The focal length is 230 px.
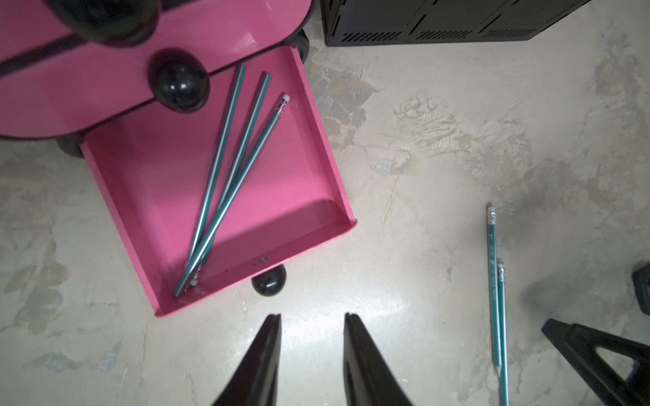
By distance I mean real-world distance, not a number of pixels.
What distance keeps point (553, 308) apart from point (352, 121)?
1.046 ft

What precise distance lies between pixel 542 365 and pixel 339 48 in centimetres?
41.1

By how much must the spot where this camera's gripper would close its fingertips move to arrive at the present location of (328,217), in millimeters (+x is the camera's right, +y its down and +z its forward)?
(11, -33, 128)

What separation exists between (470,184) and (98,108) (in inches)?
12.75

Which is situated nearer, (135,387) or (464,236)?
(135,387)

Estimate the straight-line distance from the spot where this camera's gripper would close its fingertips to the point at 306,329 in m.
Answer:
0.15

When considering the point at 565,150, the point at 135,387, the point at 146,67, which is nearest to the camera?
the point at 146,67

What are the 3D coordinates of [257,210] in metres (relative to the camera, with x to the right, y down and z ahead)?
(-0.057, 0.011, 0.215)

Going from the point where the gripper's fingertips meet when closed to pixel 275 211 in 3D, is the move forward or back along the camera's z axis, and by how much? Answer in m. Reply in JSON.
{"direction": "forward", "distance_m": 0.123}

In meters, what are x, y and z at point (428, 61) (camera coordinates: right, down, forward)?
(0.121, -0.139, 0.246)

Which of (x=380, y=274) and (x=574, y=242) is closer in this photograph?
(x=380, y=274)

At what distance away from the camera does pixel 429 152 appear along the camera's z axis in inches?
9.71

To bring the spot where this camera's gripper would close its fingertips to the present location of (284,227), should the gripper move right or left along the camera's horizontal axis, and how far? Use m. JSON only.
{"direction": "left", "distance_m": 0.032}

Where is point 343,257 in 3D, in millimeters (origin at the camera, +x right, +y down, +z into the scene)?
(27, 56, 231)

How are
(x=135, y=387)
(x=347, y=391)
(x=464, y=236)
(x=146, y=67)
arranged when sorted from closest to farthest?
(x=347, y=391), (x=146, y=67), (x=135, y=387), (x=464, y=236)

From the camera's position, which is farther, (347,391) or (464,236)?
(464,236)

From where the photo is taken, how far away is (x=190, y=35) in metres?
0.12

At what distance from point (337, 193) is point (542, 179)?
261 millimetres

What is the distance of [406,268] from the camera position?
0.795 ft

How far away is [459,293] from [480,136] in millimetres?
167

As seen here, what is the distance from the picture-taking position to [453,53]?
9.89 inches

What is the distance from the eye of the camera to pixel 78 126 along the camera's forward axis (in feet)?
0.44

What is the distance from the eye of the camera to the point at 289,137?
217mm

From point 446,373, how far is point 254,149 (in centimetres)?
30.0

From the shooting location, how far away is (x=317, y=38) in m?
0.23

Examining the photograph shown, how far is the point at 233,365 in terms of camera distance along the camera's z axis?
21.5cm

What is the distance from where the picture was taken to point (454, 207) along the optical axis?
0.25 m
